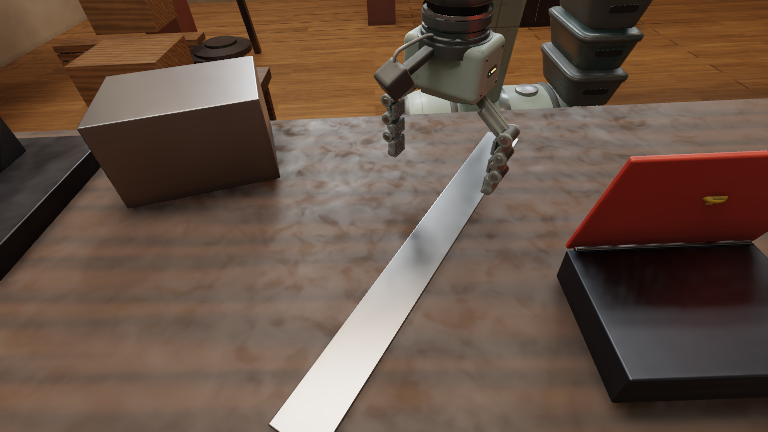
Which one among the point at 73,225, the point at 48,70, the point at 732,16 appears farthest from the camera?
the point at 732,16

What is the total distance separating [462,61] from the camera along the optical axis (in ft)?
1.148

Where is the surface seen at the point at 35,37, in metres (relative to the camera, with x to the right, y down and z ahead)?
(-3.217, -1.647, 3.630)

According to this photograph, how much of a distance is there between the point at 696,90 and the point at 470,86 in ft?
9.684

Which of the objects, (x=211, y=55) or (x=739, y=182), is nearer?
(x=739, y=182)

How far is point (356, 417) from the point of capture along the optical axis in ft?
1.028

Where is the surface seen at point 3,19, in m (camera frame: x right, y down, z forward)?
(-3.221, -1.663, 3.329)

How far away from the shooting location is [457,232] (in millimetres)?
457

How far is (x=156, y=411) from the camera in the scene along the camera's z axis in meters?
0.323

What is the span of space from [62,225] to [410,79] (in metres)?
0.477

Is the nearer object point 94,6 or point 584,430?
point 584,430

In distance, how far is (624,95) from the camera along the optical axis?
8.180 feet

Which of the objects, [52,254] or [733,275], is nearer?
[733,275]

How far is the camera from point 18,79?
10.127ft

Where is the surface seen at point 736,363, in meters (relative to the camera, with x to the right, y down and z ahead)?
(0.262, 0.110, 0.293)

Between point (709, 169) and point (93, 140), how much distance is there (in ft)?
1.942

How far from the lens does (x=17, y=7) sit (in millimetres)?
3462

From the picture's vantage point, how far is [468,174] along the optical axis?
1.766 ft

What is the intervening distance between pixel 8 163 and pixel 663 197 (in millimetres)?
784

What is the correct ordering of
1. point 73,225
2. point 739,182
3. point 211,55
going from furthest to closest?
point 211,55 > point 73,225 > point 739,182

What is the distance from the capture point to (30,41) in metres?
3.576

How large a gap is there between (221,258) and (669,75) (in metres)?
3.247

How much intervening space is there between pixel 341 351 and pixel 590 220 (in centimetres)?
24.6
